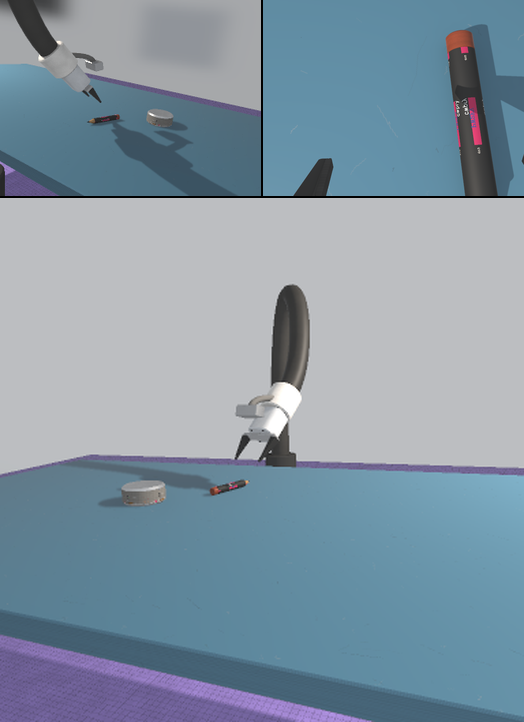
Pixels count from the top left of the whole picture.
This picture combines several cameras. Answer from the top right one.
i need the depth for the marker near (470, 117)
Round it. about 14 centimetres
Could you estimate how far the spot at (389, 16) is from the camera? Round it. about 17 centimetres
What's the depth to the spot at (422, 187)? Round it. about 15 centimetres
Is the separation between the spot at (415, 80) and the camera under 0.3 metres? yes
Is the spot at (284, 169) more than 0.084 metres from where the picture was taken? yes
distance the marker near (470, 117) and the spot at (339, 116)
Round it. about 8 centimetres
